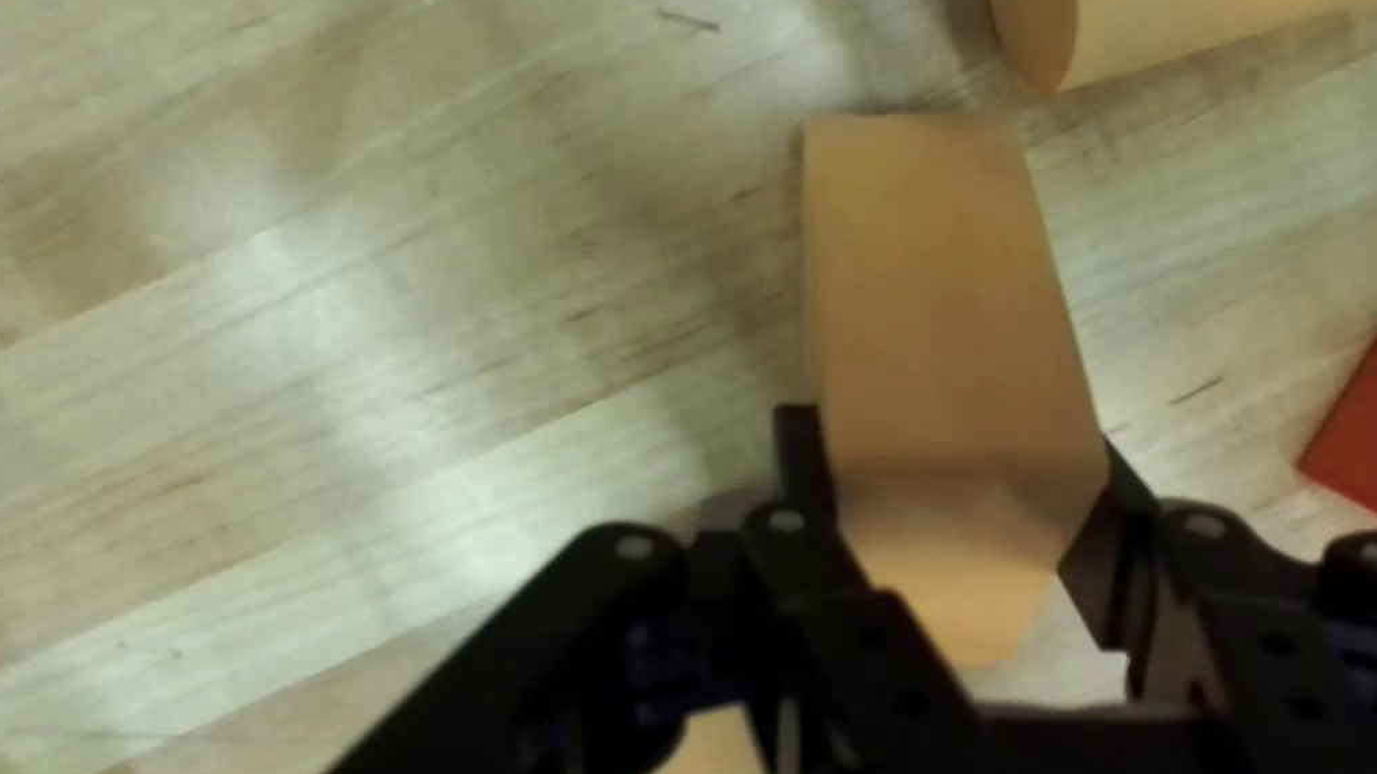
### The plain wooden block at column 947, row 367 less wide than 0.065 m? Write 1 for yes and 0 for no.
1

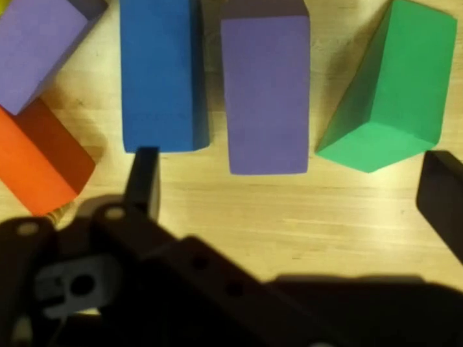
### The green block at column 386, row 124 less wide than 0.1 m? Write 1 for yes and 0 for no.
1

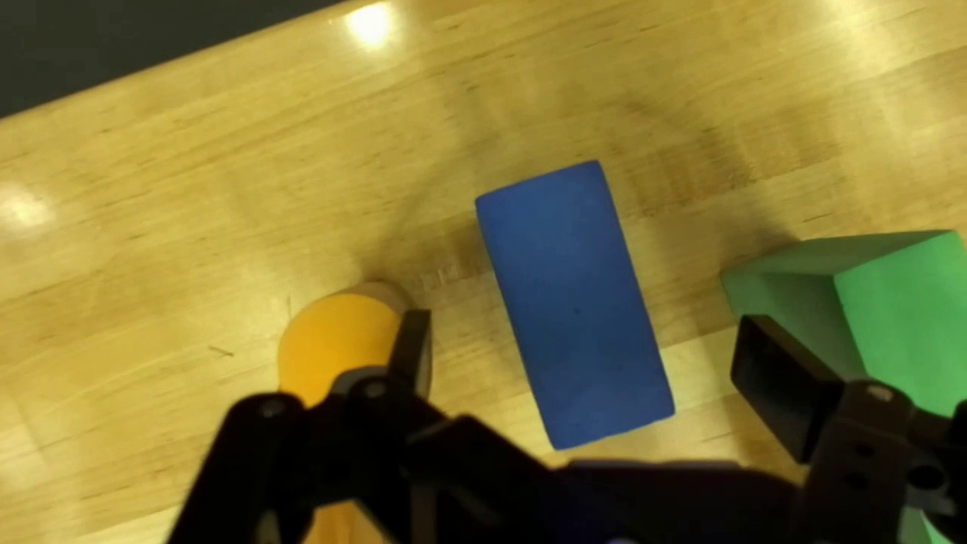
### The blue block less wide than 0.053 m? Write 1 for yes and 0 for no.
1

